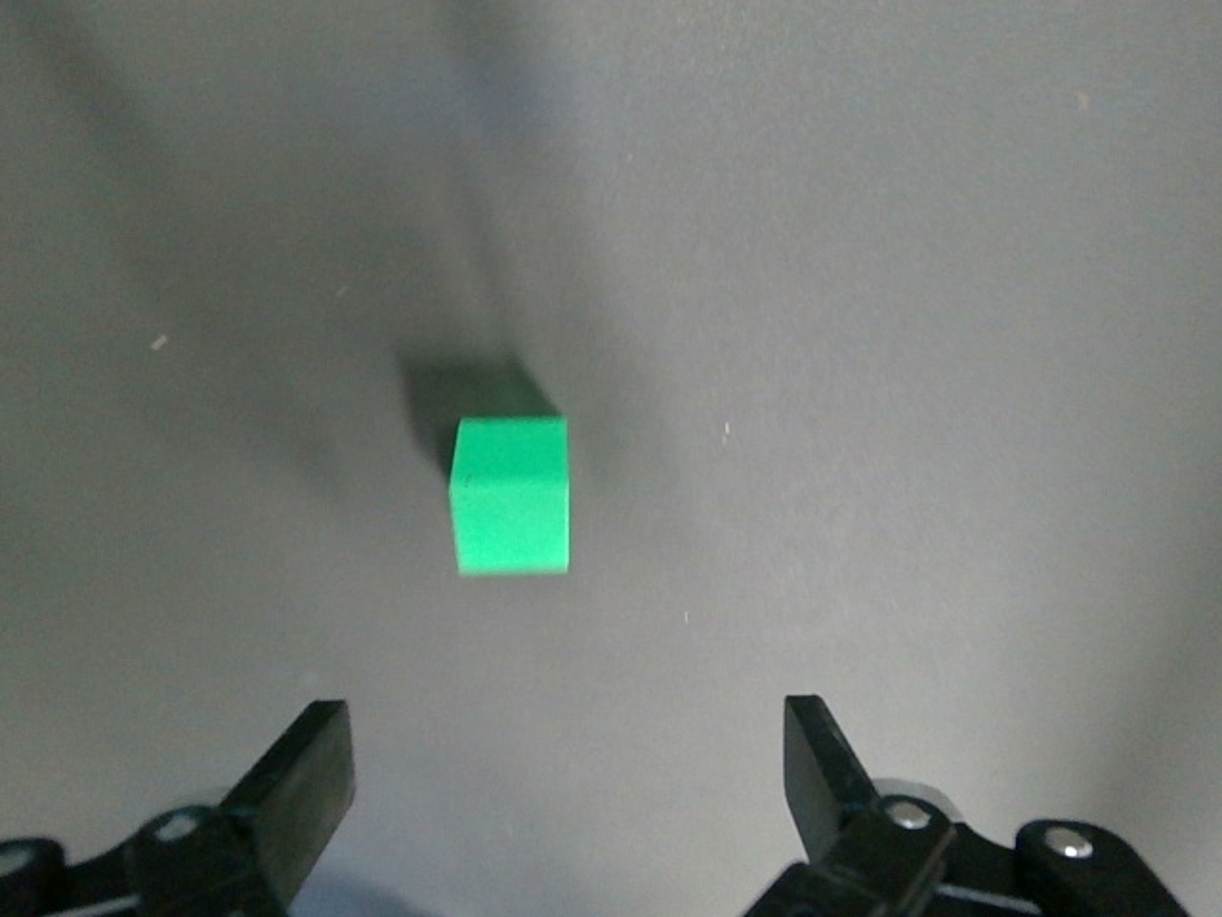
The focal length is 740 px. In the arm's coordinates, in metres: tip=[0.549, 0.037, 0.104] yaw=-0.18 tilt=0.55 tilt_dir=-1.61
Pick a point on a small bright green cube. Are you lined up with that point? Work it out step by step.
Small bright green cube: at (510, 459)
Spot straight below the gripper: (560, 522)
Gap right in the picture: about -0.014 m
Gap up in the picture: about 0.016 m
Picture right, in the arm's axes = (cos(yaw), sin(yaw)) = (cos(-0.18), sin(-0.18)) = (0.984, -0.179)
Picture up, in the arm's axes = (-sin(yaw), cos(yaw)) = (0.179, 0.984)
Move = gap right * picture right + gap up * picture up = -0.014 * (0.984, -0.179) + 0.016 * (0.179, 0.984) = (-0.011, 0.018) m
New position = tip + move = (0.549, 0.037) + (-0.011, 0.018) = (0.538, 0.055) m
Distance to move = sqrt((-0.011)^2 + 0.018^2) = 0.021 m
Lined up (within 0.02 m)? 0.021 >= 0.02, so no
